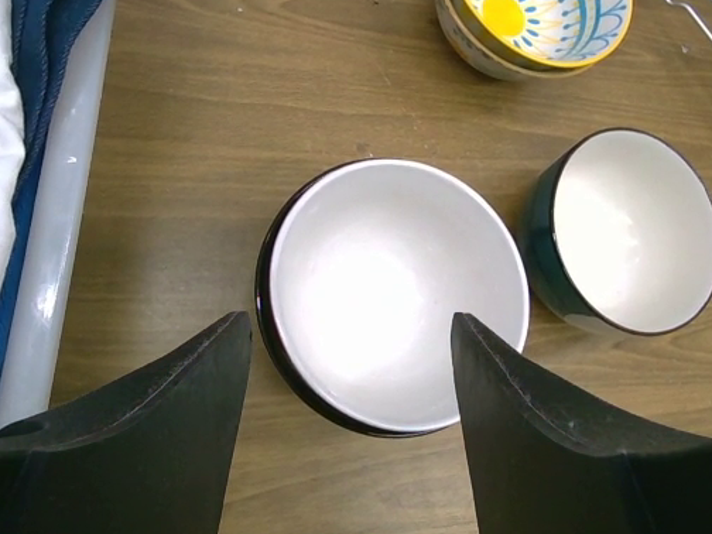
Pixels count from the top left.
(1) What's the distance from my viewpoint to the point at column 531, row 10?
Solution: 34.7 centimetres
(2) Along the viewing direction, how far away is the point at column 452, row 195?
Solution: 25.4 centimetres
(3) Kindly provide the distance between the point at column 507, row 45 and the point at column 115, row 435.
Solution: 27.2 centimetres
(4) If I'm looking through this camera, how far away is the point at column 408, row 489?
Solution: 29.5 centimetres
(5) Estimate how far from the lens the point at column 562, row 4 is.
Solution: 34.4 centimetres
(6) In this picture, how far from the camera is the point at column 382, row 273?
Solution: 28.9 centimetres
